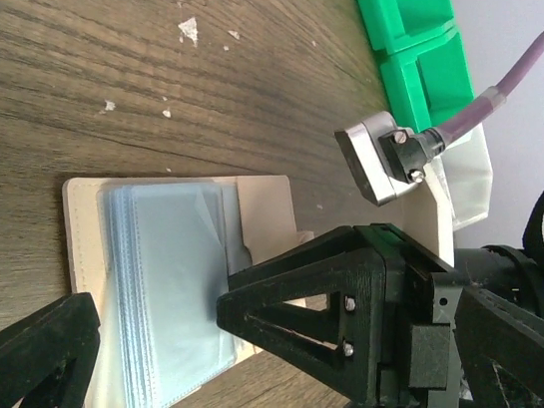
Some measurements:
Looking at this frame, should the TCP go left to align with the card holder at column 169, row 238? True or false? True.
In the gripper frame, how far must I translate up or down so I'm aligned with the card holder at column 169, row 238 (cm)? Down by 3.1 centimeters.
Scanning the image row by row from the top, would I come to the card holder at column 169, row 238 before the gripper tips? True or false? True.
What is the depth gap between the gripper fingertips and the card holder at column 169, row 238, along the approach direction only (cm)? ~7.8 centimeters.
